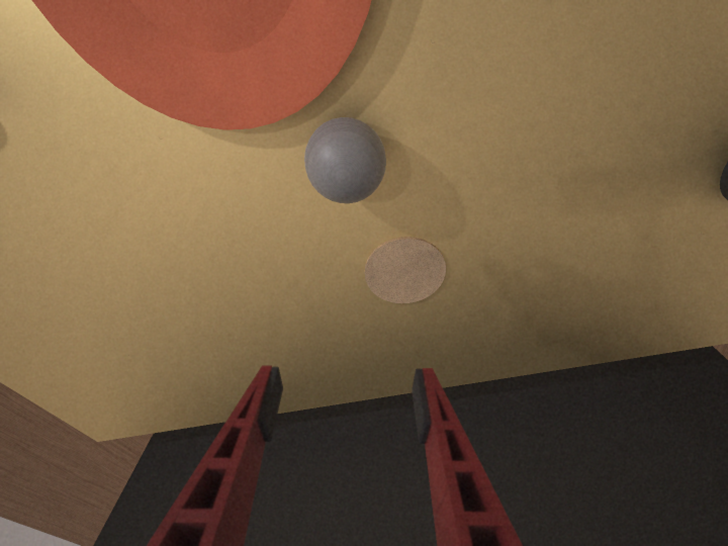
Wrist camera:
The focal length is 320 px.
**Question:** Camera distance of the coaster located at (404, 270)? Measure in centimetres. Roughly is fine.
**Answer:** 37

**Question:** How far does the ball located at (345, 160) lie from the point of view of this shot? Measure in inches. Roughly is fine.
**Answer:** 9

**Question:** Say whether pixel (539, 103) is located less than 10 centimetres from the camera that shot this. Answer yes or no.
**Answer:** No.

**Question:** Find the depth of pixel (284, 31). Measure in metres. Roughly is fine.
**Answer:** 0.24

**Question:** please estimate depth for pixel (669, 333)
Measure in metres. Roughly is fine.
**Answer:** 0.43

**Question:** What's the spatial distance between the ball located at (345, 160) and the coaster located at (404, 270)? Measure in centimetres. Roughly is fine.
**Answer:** 17

